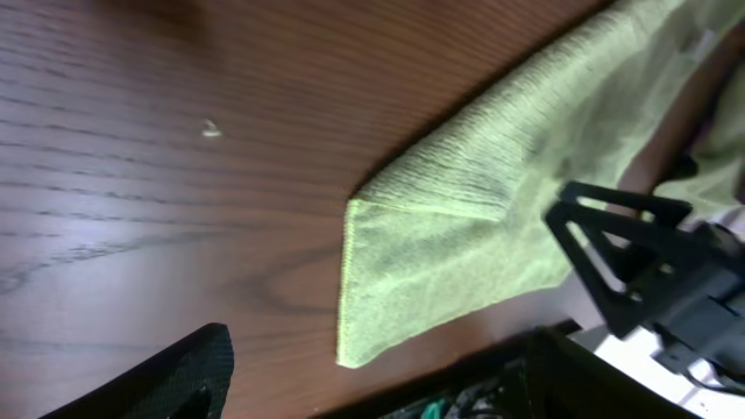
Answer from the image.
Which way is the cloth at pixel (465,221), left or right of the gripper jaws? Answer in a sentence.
To grasp the cloth at pixel (465,221), the jaws have to slide right.
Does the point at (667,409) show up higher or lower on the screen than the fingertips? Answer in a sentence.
The point at (667,409) is lower in the 2D image.
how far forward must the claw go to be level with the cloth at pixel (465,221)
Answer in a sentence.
The axial distance from the jaws to the cloth at pixel (465,221) is 0.164 m.
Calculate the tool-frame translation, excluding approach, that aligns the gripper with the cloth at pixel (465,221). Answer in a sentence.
To center the cloth at pixel (465,221) on the tool axis, the gripper moves 0.063 m to the right and 0.052 m down.
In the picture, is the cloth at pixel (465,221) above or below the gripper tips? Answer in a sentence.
The cloth at pixel (465,221) appears above the gripper tips in the picture.
